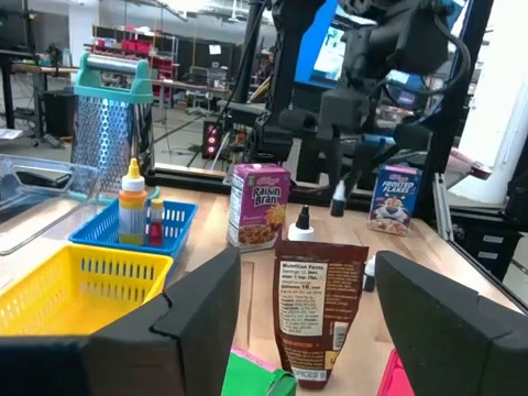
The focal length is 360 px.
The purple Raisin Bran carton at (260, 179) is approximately 8.9 cm in width.
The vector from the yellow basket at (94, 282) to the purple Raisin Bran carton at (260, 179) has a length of 26.1 cm.
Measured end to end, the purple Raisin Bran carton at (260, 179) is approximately 13.6 cm.
